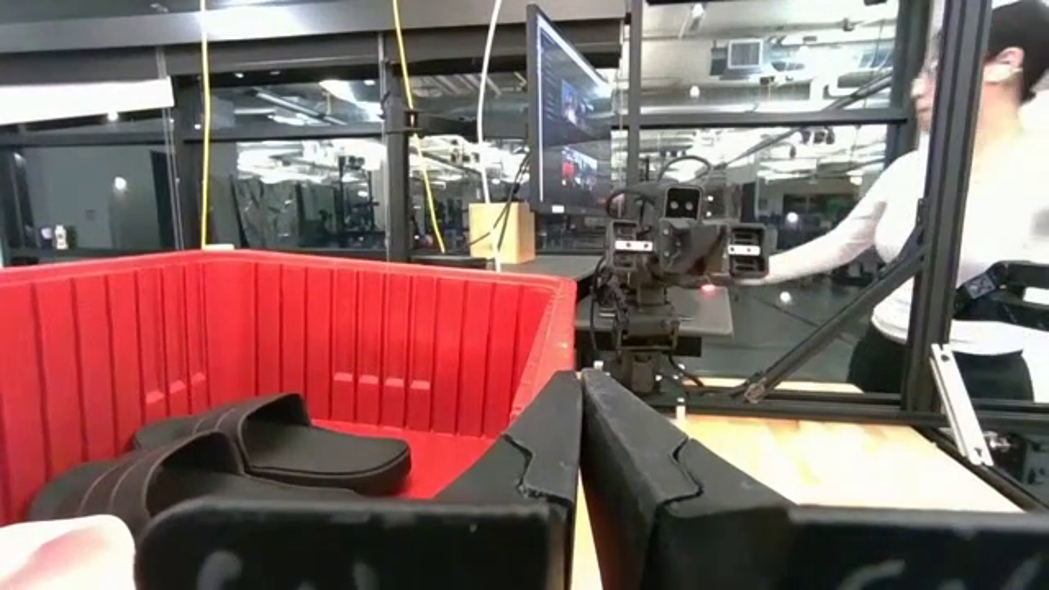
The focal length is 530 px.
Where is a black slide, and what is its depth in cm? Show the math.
Location: (297, 453)
Opposite edges: (189, 418), (410, 462)
Span in the image = √((410 − 189)² + (462 − 418)²) = 225 px
Real span ≈ 22.8 cm
Distance from the camera = focal length × real span ÷ span in the image = 530 × 22.8 ÷ 225 = 53.7 cm
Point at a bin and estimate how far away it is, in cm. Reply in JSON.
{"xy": [420, 349], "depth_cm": 63.6}
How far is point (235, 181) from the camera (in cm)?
435.0
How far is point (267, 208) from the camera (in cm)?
433.5
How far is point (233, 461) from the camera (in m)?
0.47
